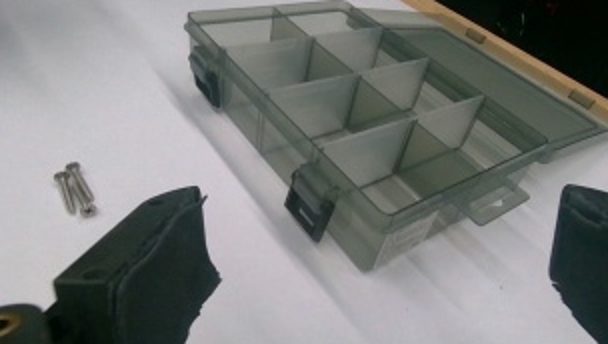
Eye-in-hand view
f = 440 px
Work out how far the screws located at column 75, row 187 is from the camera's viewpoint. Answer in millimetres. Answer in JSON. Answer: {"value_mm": 217}
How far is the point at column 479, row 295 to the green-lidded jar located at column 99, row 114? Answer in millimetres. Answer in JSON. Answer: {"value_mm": null}
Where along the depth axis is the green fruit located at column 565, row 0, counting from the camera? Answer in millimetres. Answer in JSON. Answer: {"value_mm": null}
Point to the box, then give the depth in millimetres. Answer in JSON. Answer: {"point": [367, 111], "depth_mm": 260}
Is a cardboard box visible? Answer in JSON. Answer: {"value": false}
